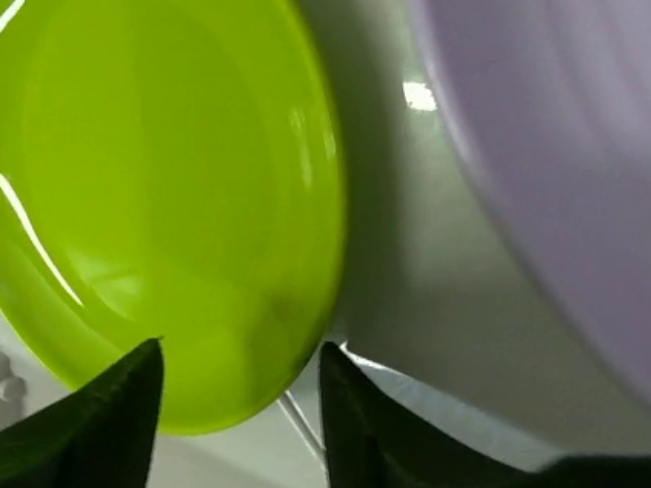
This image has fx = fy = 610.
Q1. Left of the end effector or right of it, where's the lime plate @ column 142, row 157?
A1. Left

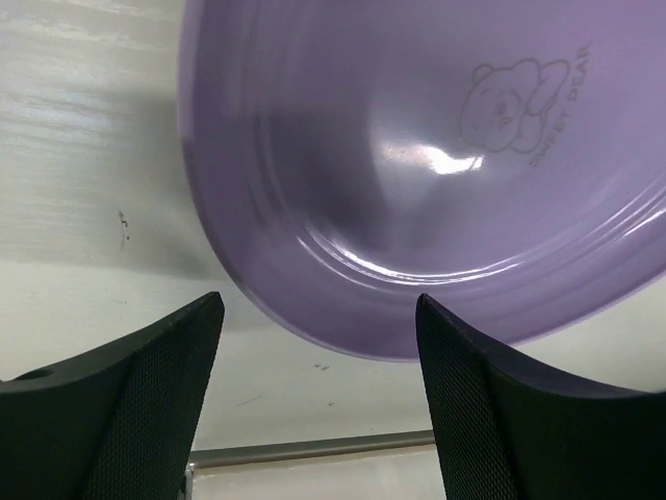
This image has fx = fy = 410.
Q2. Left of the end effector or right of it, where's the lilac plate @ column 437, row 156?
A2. Right

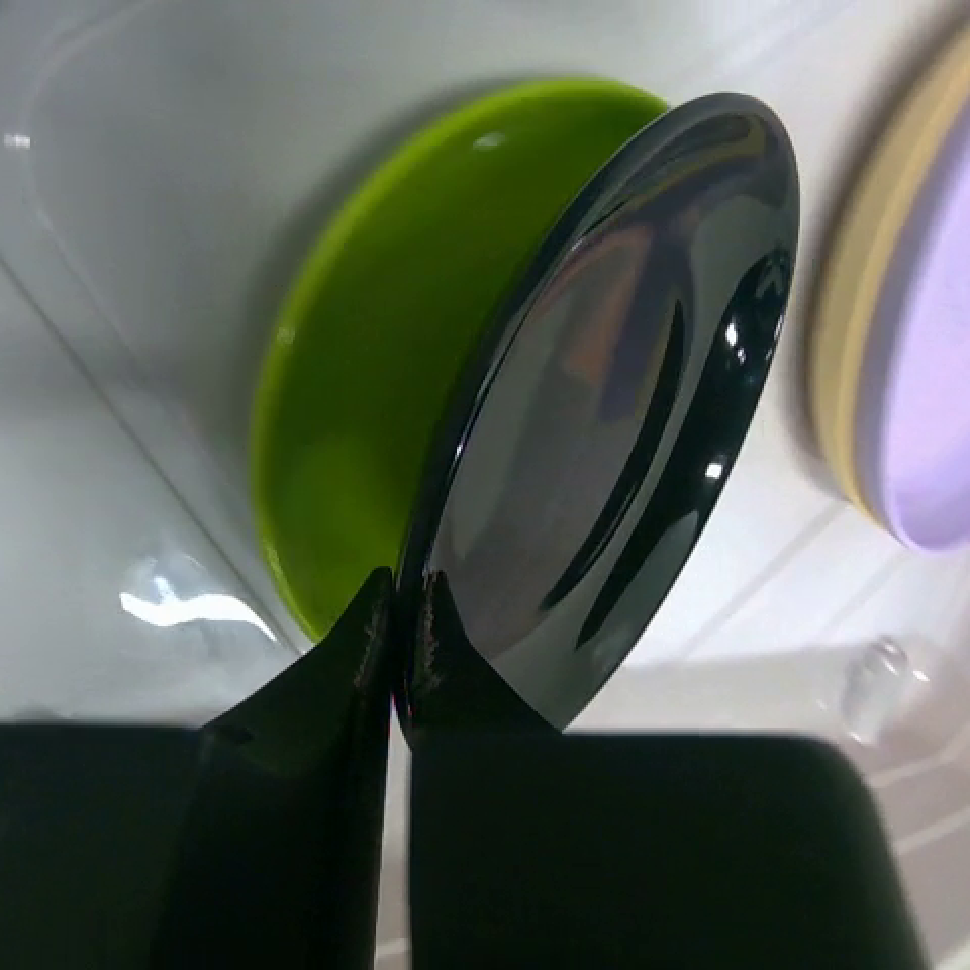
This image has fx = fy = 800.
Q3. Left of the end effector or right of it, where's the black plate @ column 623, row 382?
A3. Right

